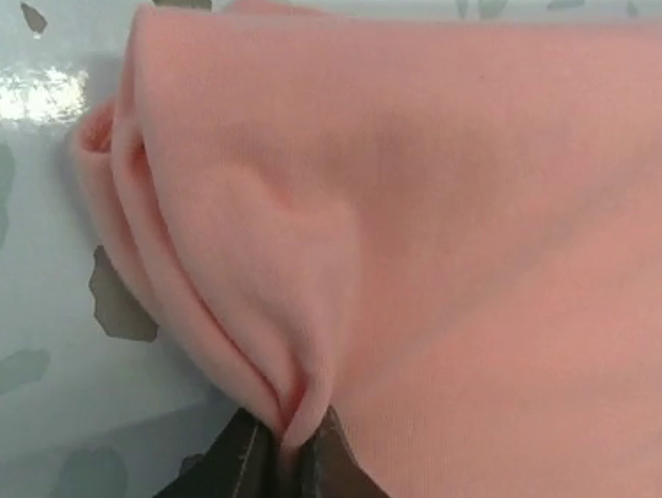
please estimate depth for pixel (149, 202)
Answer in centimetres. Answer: Pixel (149, 202) sits about 12.4 centimetres away.
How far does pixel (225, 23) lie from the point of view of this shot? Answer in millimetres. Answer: 125 millimetres or so.
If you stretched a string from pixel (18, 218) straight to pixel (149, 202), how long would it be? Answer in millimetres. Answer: Straight line: 24 millimetres.
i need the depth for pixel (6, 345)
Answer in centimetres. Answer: Its depth is about 12.5 centimetres.
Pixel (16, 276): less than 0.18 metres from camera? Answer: yes
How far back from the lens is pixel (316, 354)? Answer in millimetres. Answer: Its depth is about 125 millimetres.
